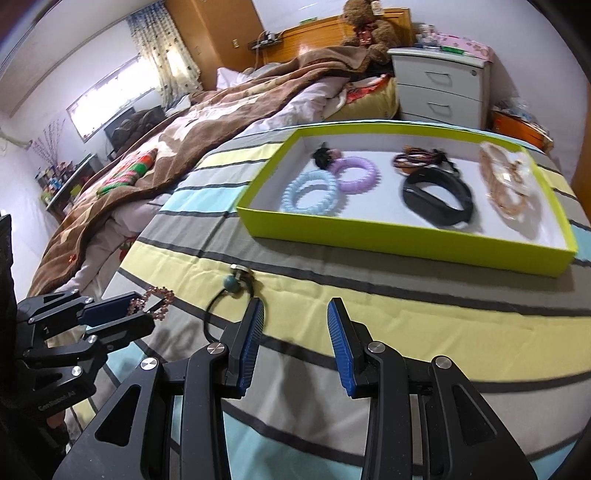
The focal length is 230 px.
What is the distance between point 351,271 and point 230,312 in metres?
0.089

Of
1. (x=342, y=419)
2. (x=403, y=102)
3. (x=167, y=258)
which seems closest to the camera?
(x=342, y=419)

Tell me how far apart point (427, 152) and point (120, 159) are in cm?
197.2

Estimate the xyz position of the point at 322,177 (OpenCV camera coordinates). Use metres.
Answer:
(0.026, -0.064, 0.200)

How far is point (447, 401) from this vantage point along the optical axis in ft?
0.151

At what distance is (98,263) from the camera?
0.461m

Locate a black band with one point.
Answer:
[438,198]

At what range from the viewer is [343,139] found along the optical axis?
0.237 m

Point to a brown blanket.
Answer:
[155, 148]

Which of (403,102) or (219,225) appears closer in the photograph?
(219,225)

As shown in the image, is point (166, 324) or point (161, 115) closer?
point (166, 324)

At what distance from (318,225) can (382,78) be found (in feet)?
3.328

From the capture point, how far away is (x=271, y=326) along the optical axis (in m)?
0.140

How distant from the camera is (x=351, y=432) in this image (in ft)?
0.285

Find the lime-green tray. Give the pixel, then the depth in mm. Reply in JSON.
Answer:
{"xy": [406, 242], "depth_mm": 129}

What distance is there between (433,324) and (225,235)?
0.184m

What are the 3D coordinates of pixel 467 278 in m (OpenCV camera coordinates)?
(0.114, 0.020, 0.117)

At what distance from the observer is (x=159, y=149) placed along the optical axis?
2.392 ft

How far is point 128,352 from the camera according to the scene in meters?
0.153

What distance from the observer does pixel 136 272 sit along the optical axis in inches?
8.65
